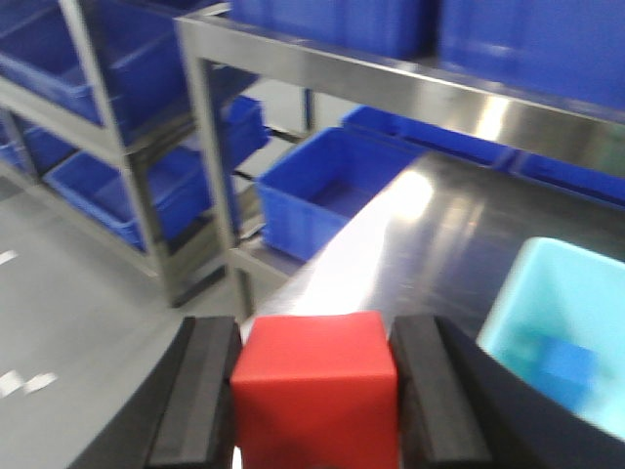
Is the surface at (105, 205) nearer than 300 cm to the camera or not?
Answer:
yep
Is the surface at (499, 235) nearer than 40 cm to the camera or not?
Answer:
nope
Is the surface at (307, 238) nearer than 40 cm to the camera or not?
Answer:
nope
